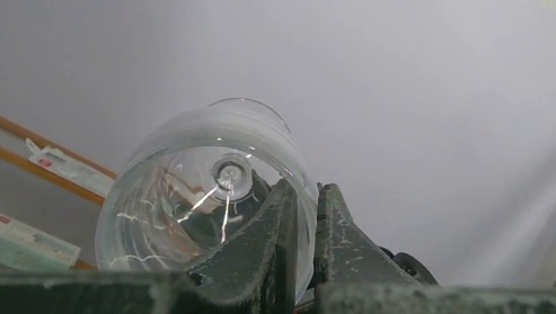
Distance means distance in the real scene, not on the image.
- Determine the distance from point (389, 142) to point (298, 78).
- Approx. 18.3cm
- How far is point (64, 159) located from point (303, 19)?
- Approx. 39.0cm
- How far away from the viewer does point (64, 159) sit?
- Approx. 63.2cm
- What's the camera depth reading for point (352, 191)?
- Approx. 79.8cm
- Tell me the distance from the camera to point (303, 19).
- Approx. 74.9cm
